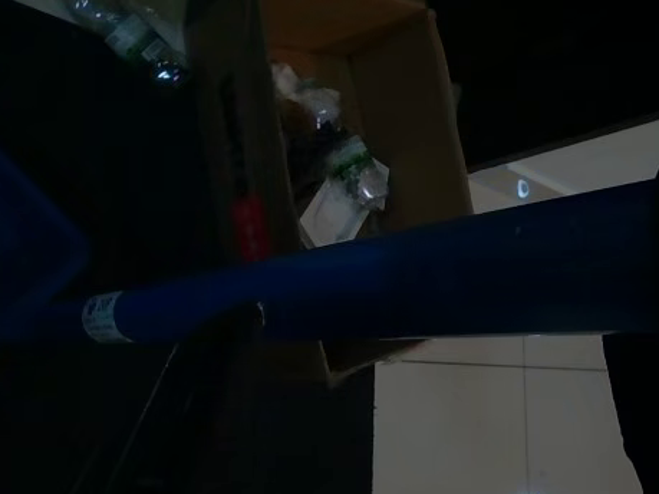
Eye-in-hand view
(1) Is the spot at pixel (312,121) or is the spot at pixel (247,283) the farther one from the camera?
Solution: The spot at pixel (312,121).
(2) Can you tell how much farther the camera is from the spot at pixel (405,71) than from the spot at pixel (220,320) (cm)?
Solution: About 61.6 cm.
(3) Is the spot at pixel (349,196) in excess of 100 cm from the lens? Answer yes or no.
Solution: No.
